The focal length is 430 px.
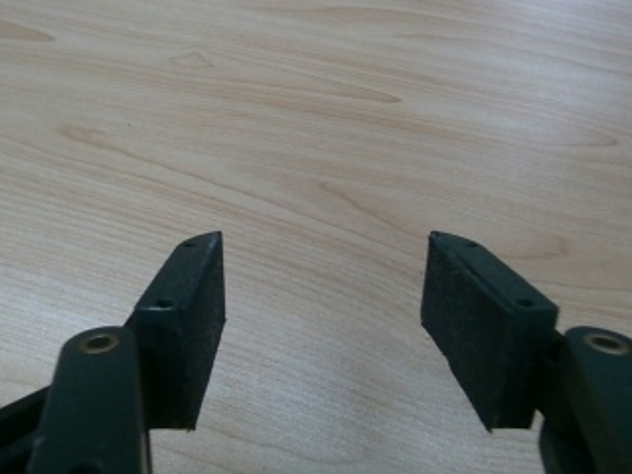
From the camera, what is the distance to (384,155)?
0.19 metres

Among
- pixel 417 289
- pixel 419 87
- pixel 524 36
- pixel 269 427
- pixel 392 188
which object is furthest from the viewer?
pixel 524 36

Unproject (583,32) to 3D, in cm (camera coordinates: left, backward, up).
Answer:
(-14.4, -24.0, 11.1)

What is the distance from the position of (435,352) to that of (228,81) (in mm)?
149

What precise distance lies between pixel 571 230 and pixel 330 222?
0.10 metres

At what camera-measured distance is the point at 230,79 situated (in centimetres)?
20.2

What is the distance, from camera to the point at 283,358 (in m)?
0.14

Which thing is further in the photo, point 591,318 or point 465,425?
point 591,318

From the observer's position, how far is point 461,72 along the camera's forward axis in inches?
8.53

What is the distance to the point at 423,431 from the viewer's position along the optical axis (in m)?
0.14

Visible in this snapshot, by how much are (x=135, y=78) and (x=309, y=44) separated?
0.287ft

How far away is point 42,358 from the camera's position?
0.13m

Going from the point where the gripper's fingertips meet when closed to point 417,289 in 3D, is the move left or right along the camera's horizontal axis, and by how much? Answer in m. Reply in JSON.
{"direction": "right", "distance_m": 0.035}

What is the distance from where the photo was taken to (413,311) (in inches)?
6.06

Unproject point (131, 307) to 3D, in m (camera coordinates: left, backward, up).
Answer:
(0.064, -0.145, -0.024)

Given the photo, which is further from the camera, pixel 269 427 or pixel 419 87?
pixel 419 87

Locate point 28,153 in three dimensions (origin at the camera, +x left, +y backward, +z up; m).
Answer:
(0.121, -0.172, 0.035)

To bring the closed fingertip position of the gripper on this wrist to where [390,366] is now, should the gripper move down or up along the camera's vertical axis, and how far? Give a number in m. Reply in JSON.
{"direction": "down", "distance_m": 0.036}

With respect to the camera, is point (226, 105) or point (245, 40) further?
point (245, 40)

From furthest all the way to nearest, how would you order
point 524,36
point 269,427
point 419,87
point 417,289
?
point 524,36
point 419,87
point 417,289
point 269,427

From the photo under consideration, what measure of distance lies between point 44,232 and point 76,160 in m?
0.03

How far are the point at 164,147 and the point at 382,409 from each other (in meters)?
0.13

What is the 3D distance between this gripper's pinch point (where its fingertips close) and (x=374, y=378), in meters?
0.05

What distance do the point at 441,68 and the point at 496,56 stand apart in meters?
0.03

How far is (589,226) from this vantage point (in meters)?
0.18

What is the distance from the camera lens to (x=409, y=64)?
0.22 meters

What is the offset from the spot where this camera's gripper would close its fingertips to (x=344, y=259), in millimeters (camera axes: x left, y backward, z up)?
(-9, -49, -2)
